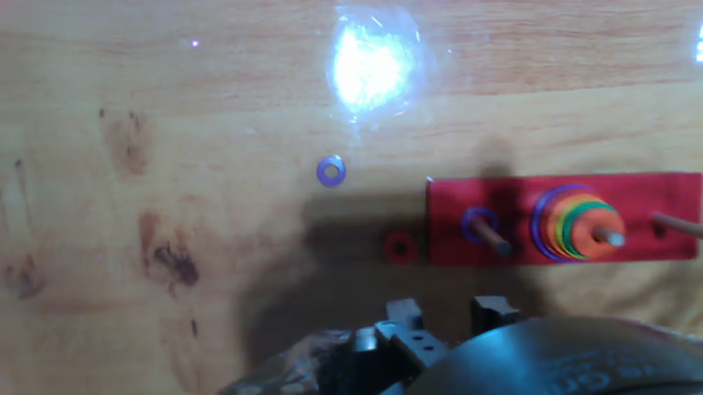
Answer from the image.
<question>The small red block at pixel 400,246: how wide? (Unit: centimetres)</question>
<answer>2.3cm</answer>
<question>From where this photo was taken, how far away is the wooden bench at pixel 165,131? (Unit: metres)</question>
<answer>0.324m</answer>
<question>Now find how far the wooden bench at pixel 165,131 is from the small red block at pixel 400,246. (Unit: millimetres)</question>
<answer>173mm</answer>
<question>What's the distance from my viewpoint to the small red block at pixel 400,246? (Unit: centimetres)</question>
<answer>33.9cm</answer>
